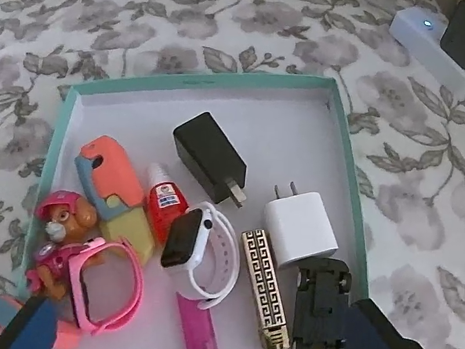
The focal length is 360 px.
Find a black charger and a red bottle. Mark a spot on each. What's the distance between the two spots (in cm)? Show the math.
Black charger: at (202, 147), depth ≈ 24.1 cm
Red bottle: at (167, 202), depth ≈ 24.6 cm
Offset in the image plane ≈ 4.5 cm
Depth offset = 24.6 - 24.1 = 0.5 cm
Straight-line distance = √(offset in the image plane² + depth offset²) = √(4.5² + 0.5²) = 4.5 cm
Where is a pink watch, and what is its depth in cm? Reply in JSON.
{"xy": [80, 299], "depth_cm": 21.0}
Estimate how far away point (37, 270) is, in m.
0.225
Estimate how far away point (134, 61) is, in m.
0.338
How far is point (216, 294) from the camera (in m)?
0.213
